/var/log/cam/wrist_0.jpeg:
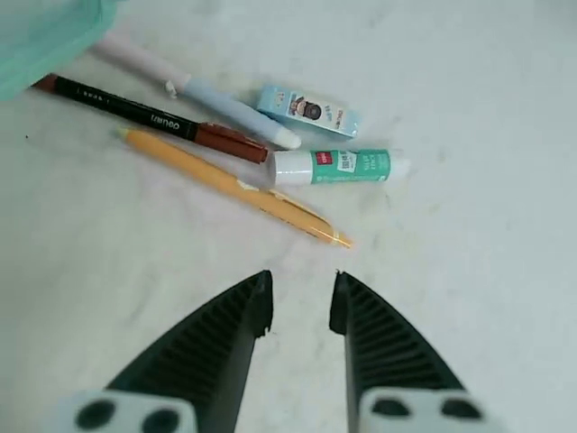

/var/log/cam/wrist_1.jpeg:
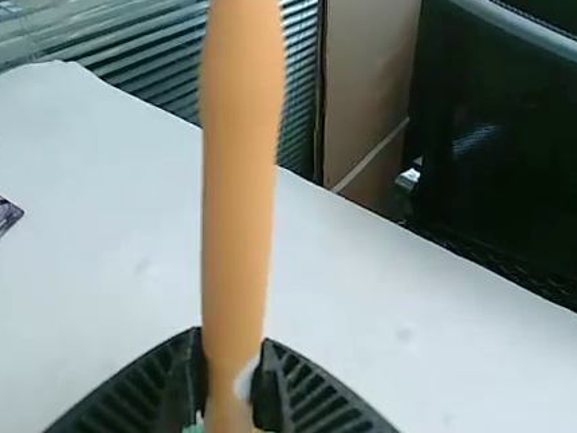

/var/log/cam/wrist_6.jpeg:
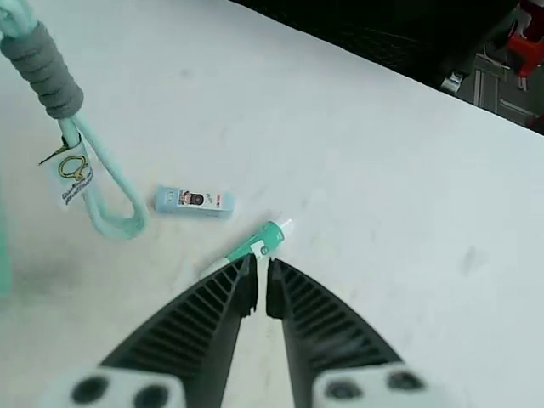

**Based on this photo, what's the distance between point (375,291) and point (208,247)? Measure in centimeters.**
~15.0cm

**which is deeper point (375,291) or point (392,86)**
Point (392,86)

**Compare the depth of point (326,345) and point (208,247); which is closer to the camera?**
Point (326,345)

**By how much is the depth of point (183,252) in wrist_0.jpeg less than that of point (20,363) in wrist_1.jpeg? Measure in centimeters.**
20.6cm

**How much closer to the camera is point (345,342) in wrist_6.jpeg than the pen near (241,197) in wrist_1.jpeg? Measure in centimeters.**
2.1cm

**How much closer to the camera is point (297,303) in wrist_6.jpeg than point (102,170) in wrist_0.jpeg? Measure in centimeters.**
11.3cm

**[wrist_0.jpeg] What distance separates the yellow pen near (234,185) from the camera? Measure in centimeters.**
~24.1cm

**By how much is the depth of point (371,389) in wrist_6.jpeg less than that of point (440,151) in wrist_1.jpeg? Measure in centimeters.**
63.9cm

